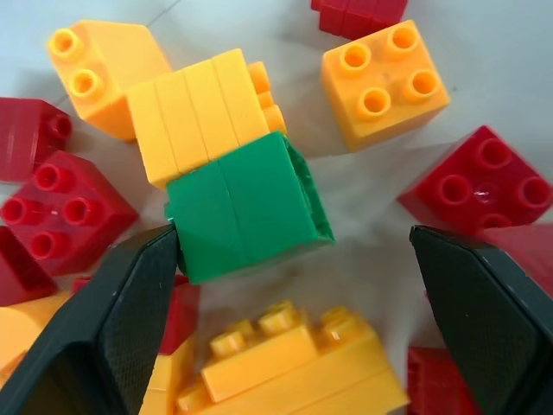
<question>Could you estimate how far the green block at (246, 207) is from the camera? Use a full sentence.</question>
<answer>Relative to the camera, the green block at (246, 207) sits at a depth of 0.092 metres.</answer>
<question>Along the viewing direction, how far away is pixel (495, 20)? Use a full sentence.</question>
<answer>Pixel (495, 20) appears at a camera distance of 0.115 metres.</answer>
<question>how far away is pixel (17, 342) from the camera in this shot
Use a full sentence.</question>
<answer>The camera sees pixel (17, 342) at a depth of 0.096 metres.</answer>
